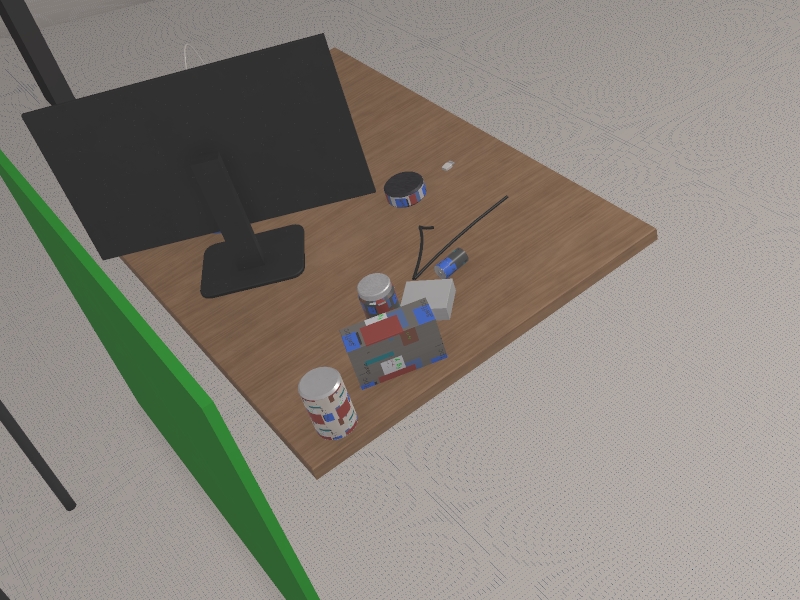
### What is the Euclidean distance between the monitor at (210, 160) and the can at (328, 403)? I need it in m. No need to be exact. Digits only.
0.6

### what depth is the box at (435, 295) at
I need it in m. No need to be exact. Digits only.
2.0

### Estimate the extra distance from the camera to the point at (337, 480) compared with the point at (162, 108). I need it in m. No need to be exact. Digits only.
0.6

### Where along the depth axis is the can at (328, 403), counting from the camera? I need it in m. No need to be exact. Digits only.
1.8

